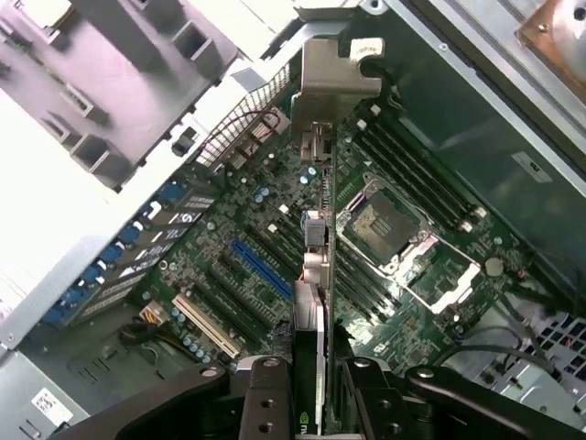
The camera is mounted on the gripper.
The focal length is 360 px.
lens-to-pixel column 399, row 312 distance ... 0.376 metres.
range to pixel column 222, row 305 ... 0.377 metres.
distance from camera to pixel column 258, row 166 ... 0.372 metres.
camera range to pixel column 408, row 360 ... 0.378 metres.
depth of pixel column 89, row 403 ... 0.241 metres.
